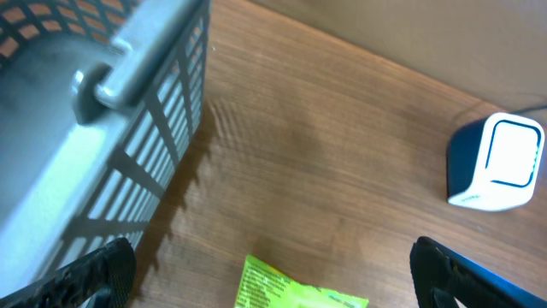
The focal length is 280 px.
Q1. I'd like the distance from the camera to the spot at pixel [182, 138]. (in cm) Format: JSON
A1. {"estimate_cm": 28.1}

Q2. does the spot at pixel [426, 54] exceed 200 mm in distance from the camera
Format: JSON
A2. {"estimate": true}

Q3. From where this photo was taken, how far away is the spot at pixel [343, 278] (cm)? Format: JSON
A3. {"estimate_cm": 35.6}

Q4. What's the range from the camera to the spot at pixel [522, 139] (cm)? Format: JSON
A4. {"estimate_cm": 36.1}

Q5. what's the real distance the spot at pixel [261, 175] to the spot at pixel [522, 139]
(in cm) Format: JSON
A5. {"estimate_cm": 34.8}

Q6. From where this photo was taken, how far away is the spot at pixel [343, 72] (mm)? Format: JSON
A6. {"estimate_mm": 448}

